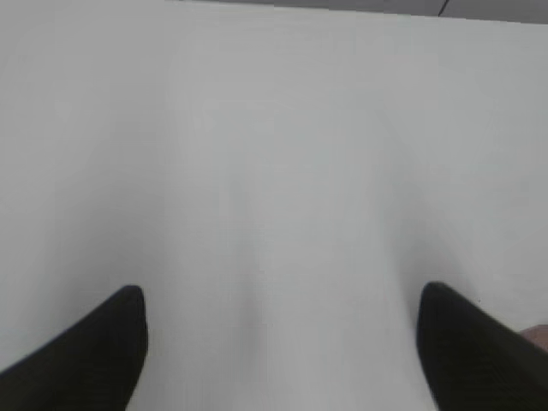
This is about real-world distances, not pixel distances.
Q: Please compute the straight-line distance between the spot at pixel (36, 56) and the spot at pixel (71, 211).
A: 17.0cm
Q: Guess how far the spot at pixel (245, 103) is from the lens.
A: 39.6cm
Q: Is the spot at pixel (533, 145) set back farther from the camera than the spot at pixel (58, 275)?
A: yes
